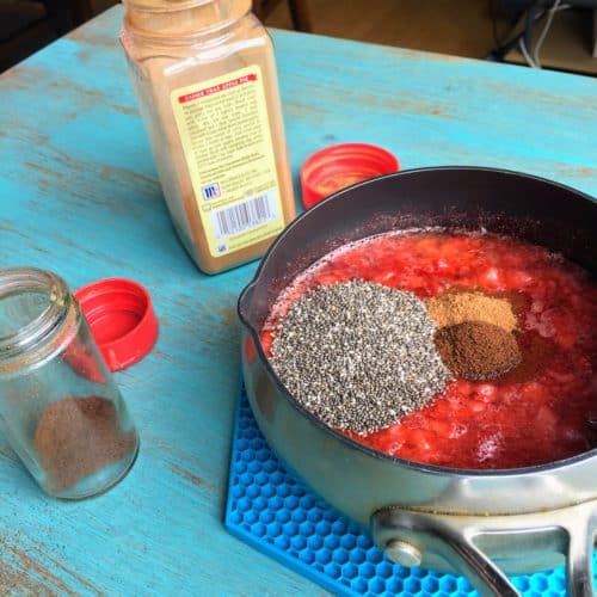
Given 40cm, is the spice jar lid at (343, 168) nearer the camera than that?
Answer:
no
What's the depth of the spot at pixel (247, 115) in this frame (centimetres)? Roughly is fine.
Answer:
53cm
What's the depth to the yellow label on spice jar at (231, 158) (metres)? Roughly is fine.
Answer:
0.54m
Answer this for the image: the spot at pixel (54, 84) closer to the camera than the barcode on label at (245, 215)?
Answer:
no
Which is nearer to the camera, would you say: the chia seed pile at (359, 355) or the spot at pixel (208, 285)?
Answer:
the chia seed pile at (359, 355)
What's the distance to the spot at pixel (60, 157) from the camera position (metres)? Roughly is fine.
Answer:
0.67m
